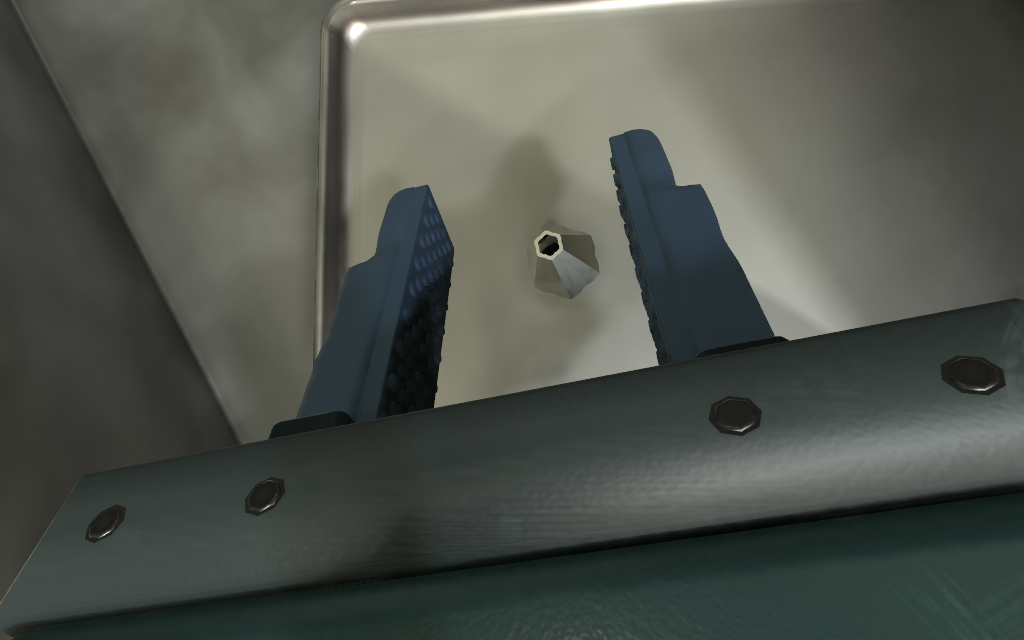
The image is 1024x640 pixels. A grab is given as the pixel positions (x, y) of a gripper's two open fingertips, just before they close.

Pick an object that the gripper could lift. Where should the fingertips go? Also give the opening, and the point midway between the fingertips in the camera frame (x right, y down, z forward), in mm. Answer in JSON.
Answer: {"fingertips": [[529, 227], [605, 307]], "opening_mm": 37, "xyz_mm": [18, -17, 203]}

